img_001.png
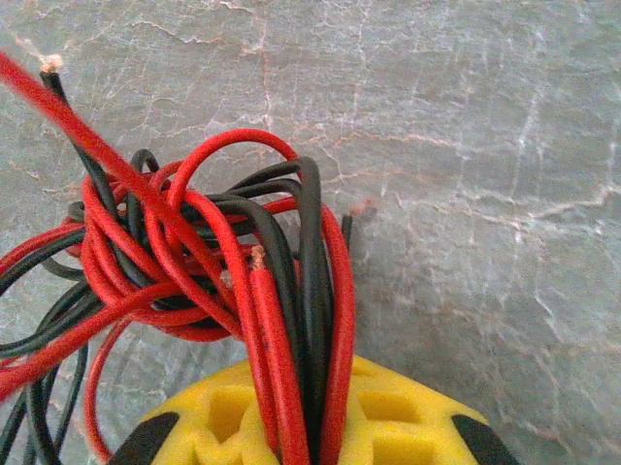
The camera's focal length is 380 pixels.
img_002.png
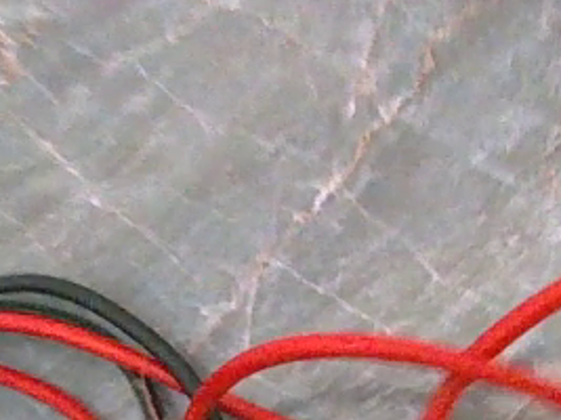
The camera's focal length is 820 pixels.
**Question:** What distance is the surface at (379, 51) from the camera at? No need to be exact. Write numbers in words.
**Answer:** Fifteen centimetres.

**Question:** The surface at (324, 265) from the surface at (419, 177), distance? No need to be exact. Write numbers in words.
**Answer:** Two centimetres.

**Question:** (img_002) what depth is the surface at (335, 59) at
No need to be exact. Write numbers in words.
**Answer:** Fifteen centimetres.

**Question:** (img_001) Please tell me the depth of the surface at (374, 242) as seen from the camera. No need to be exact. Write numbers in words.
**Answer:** Twelve centimetres.

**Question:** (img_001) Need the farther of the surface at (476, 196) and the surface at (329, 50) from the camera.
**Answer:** The surface at (329, 50).

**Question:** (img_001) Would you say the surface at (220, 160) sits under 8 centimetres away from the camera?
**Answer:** No.

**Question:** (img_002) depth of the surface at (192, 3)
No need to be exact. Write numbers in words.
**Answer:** Sixteen centimetres.

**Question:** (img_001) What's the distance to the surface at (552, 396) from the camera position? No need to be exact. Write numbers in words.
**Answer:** Nine centimetres.

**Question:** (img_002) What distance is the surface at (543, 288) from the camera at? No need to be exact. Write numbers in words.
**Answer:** Thirteen centimetres.

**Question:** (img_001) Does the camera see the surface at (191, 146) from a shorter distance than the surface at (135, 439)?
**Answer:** No.

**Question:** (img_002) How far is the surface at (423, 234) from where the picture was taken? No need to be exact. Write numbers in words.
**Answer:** Fourteen centimetres.

